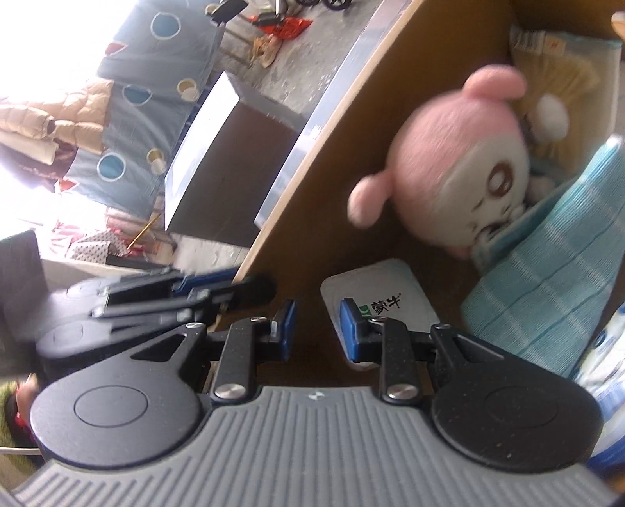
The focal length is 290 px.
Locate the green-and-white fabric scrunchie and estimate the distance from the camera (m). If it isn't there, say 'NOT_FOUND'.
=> NOT_FOUND
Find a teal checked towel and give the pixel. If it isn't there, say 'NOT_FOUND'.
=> (x=547, y=281)
